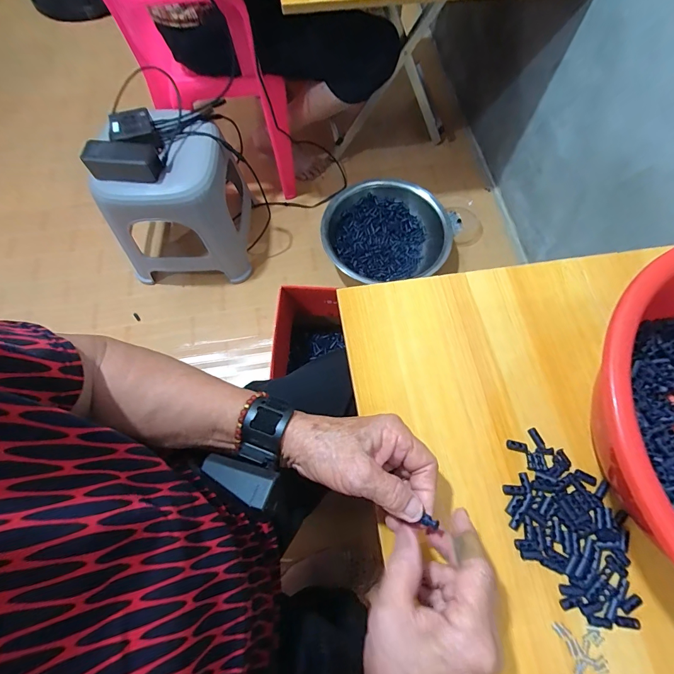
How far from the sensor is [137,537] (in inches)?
10.46

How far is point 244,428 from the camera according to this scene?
307 millimetres

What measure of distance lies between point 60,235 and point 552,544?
1.362 metres

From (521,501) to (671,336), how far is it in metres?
0.244

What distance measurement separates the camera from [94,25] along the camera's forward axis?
1.348 m

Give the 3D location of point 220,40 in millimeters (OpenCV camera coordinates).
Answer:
(-244, -618, 769)

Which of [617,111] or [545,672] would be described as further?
[617,111]

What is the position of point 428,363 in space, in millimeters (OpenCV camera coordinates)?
(100, 28, 400)

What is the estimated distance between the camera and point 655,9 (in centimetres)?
61.7

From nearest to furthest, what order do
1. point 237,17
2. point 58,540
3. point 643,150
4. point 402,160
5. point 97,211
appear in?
point 58,540, point 643,150, point 237,17, point 97,211, point 402,160

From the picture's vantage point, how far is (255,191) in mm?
1146

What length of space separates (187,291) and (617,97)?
1042 millimetres

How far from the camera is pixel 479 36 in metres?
1.342

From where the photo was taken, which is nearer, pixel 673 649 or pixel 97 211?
pixel 673 649

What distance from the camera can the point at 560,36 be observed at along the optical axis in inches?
31.80

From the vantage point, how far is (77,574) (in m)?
0.221

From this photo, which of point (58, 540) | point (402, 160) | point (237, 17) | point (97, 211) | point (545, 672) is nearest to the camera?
point (58, 540)

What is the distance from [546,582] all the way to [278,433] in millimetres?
273

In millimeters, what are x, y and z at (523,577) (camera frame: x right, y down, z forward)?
(166, 214, 329)

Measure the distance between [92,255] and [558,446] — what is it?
1.185 metres

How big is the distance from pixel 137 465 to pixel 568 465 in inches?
15.63

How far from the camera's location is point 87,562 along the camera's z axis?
8.93 inches

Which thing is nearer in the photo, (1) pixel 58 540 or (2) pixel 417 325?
(1) pixel 58 540
